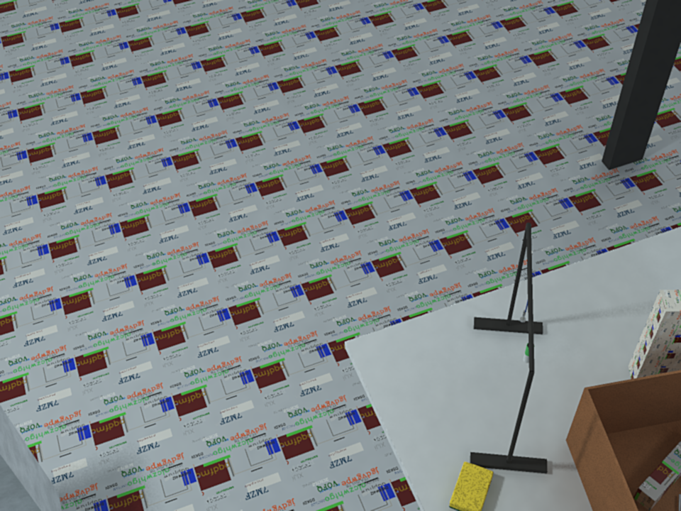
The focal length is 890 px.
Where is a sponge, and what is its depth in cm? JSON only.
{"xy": [471, 488], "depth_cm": 181.3}
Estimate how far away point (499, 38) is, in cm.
416.2
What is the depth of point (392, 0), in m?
4.377
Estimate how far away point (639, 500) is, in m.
1.800
